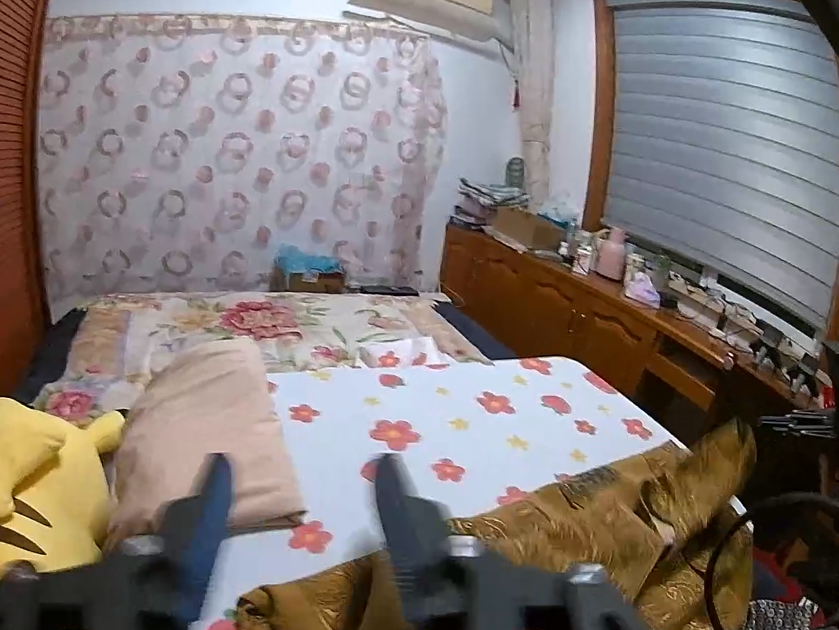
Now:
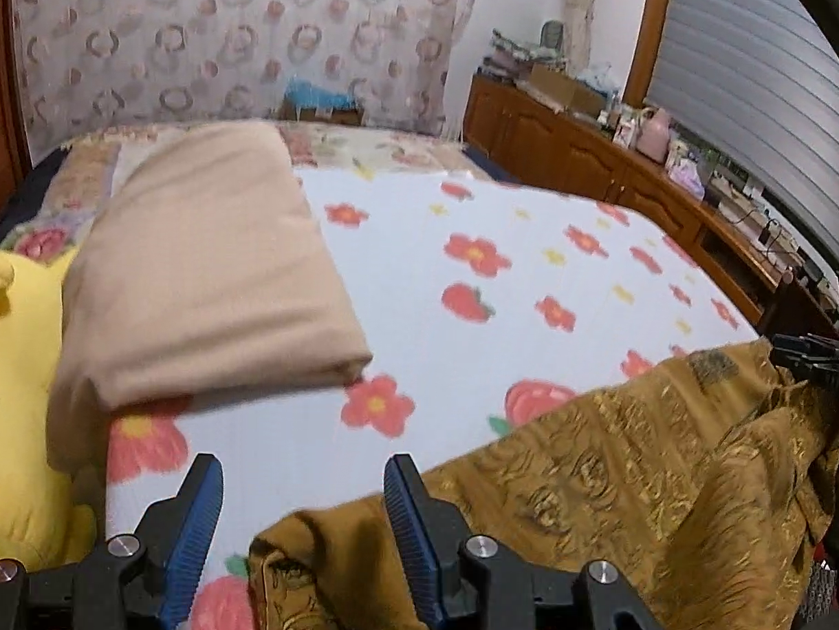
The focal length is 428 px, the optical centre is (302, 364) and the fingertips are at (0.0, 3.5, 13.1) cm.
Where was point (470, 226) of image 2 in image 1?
[393, 412]
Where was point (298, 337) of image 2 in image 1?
[262, 501]
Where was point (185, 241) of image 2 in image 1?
[199, 443]
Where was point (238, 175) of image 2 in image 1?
[228, 391]
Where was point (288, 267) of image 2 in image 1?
[258, 459]
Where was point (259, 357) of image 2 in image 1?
[239, 512]
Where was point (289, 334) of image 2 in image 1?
[257, 500]
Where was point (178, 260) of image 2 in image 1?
[195, 456]
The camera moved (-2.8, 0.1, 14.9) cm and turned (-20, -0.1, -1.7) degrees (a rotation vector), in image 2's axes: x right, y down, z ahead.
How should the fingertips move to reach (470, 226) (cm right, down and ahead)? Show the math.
In image 1: (393, 412)
Lens distortion: too large to triangulate
Depth ≈ 30.2 cm
Right of the camera ≈ 13.0 cm
Down from the camera ≈ -10.7 cm
Offset = (right, down, depth) − fingertips = (13.0, -10.7, 30.2) − (0.0, 3.5, 13.1) = (13.0, -14.2, 17.1) cm
Between the fingers? no
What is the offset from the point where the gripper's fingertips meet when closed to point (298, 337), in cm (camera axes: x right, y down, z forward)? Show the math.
In image 1: (262, 501)
Lens distortion: small
With the camera's turn undone = (262, 501) rotated by (20, 0.1, 1.7) degrees = (263, 346)
Shift in x = 263 − 298 = -35 px
Pixels from centre = 263 − 302 = -39 px
Depth = (focal length × move right − pixels from centre × move ahead) ÷ shift = (428 × (-2.8) − (-39) × 14.9) ÷ (-35) = (-1198.4 − (-581.1)) ÷ (-35) = -617.3 ÷ (-35) = 17.6 cm
Right of the camera = (x − centre x) × depth ÷ focal length = (298 − 302) × 17.6 ÷ 428 = -0.2 cm
Down from the camera = (y − centre y) × depth ÷ focal length = (337 − 364) × 17.6 ÷ 428 = -1.1 cm
Offset = (right, down, depth) − fingertips = (-0.2, -1.1, 17.6) − (0.0, 3.5, 13.1) = (-0.2, -4.6, 4.5) cm
Between the fingers? no
